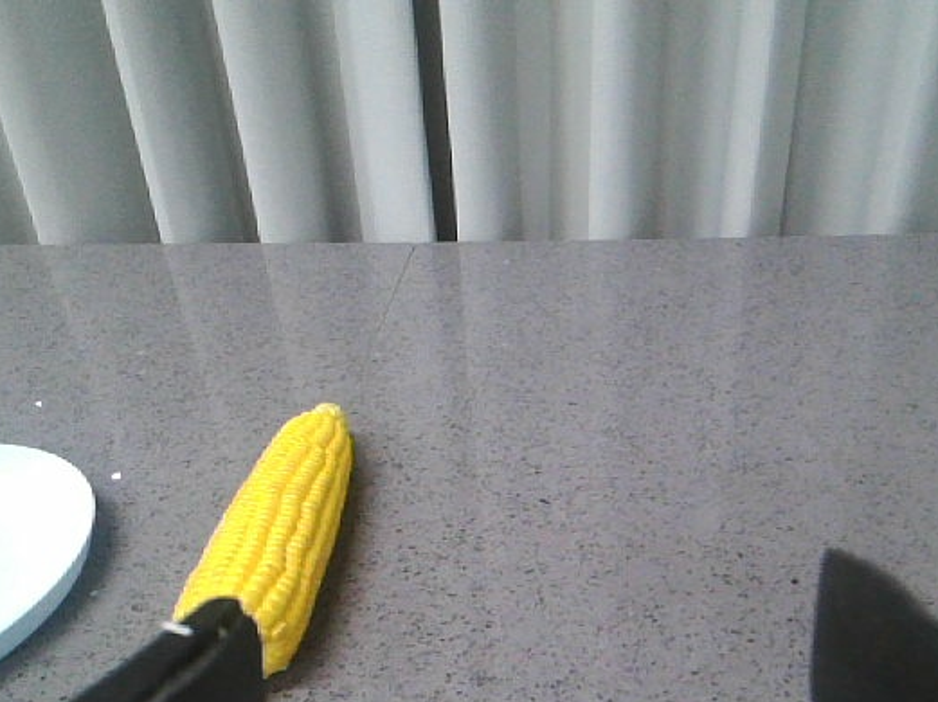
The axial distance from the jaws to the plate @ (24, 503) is 30.3 cm.
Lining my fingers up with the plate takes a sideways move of 25.6 cm left.
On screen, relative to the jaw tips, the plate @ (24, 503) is higher.
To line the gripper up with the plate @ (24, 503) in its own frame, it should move 25.6 cm left and 12.9 cm down.
